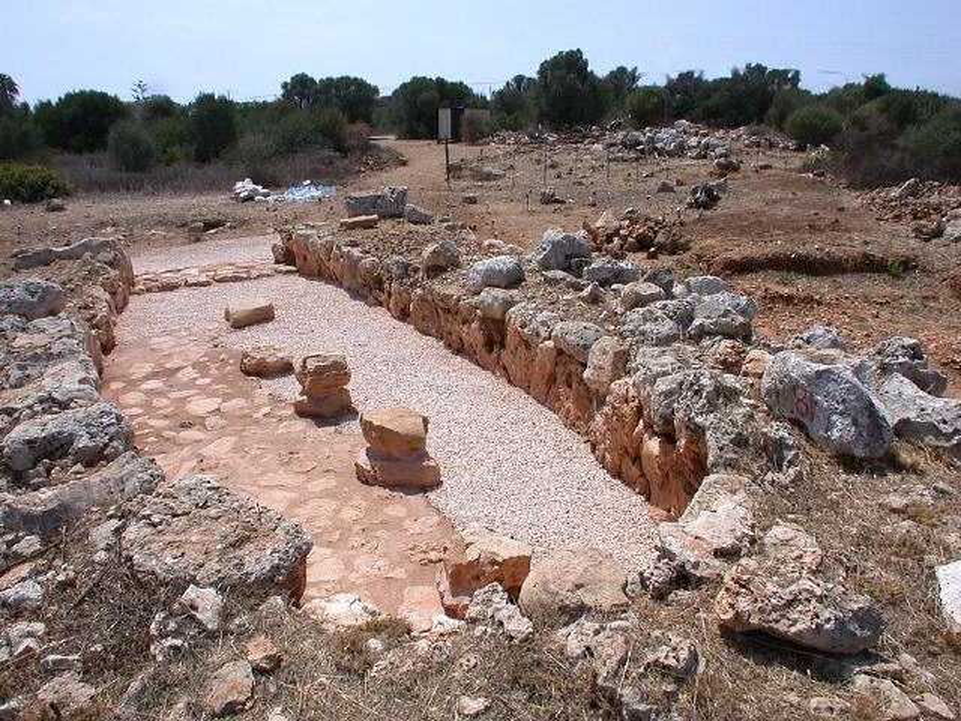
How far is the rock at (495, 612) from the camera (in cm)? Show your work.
Opposite edges: (475, 591), (518, 642)
Actual size ≈ 28.0 cm
Size in the image = √((518 - 475)² + (642 - 591)²) = 67 px
Focal length ≈ 760 px
Depth = focal length · actual size / size in the image = 760 · 28.0 / 67 = 317.6 cm
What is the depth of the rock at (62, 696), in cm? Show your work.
Opposite edges: (58, 675), (91, 713)
Actual size ≈ 18.9 cm
Size in the image = √((91 - 58)² + (713 - 675)²) = 50 px
Depth = focal length · actual size / size in the image = 760 · 18.9 / 50 = 287.3 cm
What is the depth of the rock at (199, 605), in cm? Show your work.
Opposite edges: (186, 588), (222, 623)
Actual size ≈ 20.8 cm
Size in the image = √((222 - 186)² + (623 - 588)²) = 50 px
Depth = focal length · actual size / size in the image = 760 · 20.8 / 50 = 316.2 cm
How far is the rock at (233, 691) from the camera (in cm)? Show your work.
Opposite edges: (230, 661), (230, 713)
Actual size ≈ 19.1 cm
Size in the image = 713 - 661 = 52 px
Depth = focal length · actual size / size in the image = 760 · 19.1 / 52 = 279.2 cm
